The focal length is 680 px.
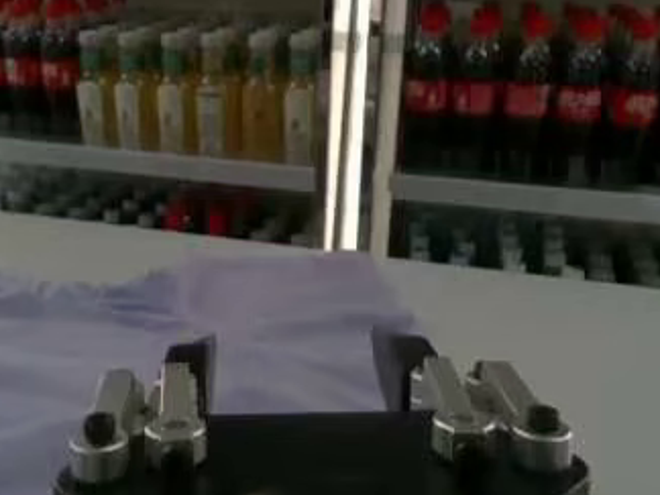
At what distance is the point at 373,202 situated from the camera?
1.013 m

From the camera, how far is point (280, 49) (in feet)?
3.437

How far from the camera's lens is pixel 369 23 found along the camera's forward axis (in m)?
0.868

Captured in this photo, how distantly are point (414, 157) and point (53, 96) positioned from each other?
621 mm

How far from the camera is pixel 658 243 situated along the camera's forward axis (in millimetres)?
1188

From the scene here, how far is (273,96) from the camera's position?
104.3 cm

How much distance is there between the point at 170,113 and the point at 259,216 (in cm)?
26.7

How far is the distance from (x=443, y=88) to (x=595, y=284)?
0.546m

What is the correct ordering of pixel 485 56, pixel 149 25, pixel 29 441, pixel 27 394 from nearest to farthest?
pixel 29 441
pixel 27 394
pixel 485 56
pixel 149 25

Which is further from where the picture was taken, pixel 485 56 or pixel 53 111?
pixel 53 111

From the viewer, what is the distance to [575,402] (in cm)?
36.5

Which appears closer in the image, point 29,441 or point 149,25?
point 29,441

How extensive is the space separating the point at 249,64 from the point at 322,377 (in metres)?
0.771

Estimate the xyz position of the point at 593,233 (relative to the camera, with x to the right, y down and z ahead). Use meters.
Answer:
(0.453, -0.027, 1.201)

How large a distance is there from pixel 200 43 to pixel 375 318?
2.584 feet

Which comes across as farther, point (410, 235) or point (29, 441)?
point (410, 235)

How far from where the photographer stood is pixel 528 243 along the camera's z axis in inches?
45.00

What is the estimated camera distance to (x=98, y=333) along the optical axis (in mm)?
407

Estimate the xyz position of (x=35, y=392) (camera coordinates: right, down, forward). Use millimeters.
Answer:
(-154, 75, 346)

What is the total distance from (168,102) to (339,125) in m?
0.326

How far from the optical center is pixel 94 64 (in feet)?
3.568

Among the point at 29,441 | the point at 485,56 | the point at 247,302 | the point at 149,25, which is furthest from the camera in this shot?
the point at 149,25

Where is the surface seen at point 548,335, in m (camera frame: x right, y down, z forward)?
(0.134, 0.053, 0.430)
